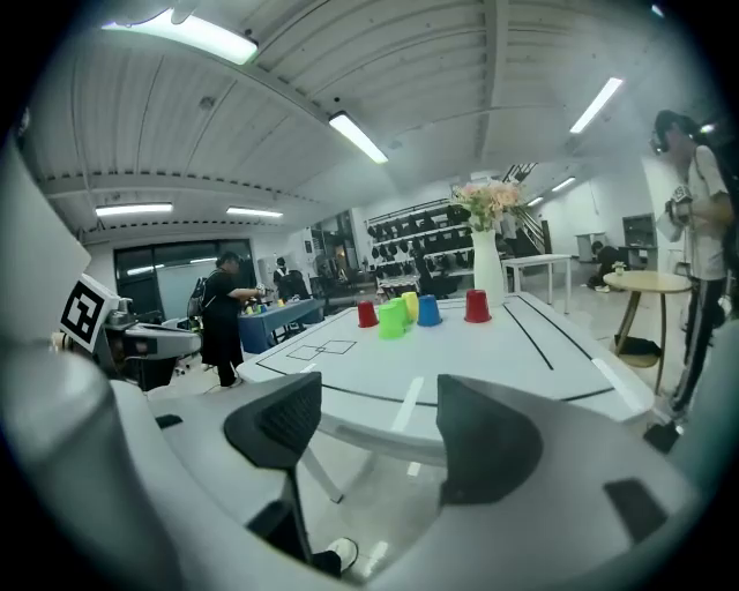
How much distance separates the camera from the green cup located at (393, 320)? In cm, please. 43.4cm
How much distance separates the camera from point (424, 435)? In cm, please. 15.5cm
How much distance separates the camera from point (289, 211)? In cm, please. 412.6cm
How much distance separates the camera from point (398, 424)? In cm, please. 17.8cm
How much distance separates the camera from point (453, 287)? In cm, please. 266.6cm
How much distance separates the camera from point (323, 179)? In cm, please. 305.0cm
